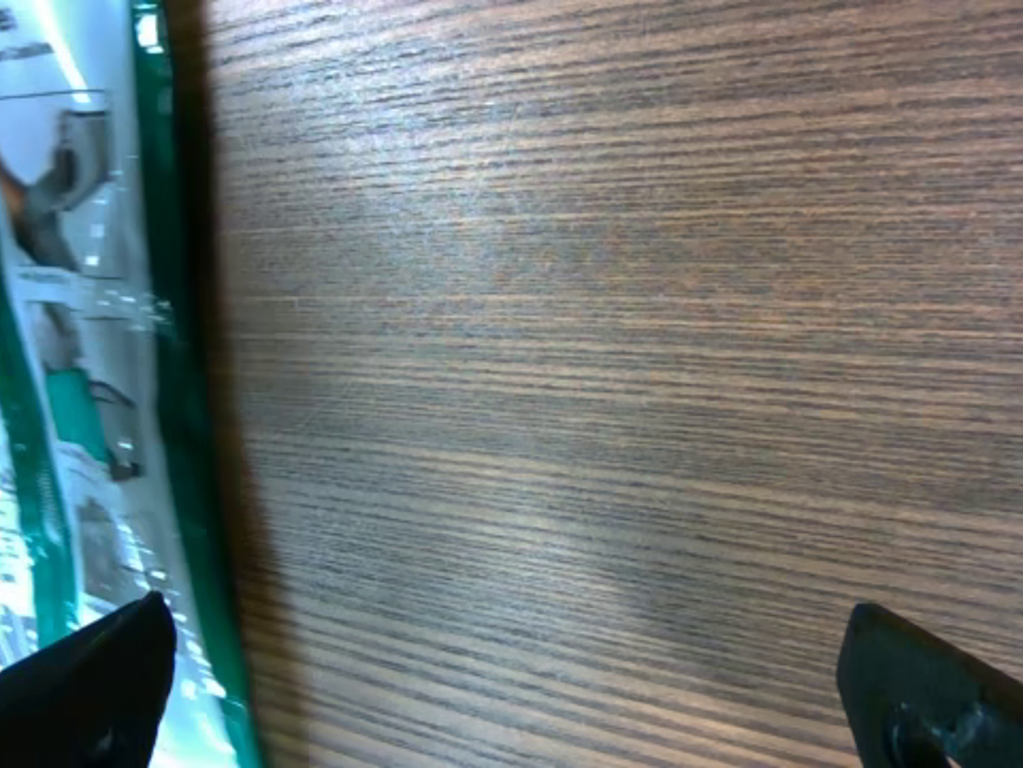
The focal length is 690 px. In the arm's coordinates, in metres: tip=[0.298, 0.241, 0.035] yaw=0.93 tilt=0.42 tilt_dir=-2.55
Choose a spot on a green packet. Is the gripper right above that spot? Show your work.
Green packet: pixel (5, 148)
Where the gripper would land: (599, 498)
Offset right in the picture ≈ -0.143 m
Offset up in the picture ≈ 0.066 m
Picture right, in the arm's axes = (cos(yaw), sin(yaw)) = (cos(0.93), sin(0.93)) = (0.598, 0.802)
Picture up, in the arm's axes = (-sin(yaw), cos(yaw)) = (-0.802, 0.598)
Move = offset right × picture right + offset up × picture up = -0.143 × (0.598, 0.802) + 0.066 × (-0.802, 0.598) = (-0.138, -0.075) m
New position = tip + move = (0.298, 0.241) + (-0.138, -0.075) = (0.160, 0.166) m
Distance to move = √((-0.138)² + (-0.075)²) = 0.157 m
Lined up (within 0.02 m)? 0.157 ≥ 0.02, so no
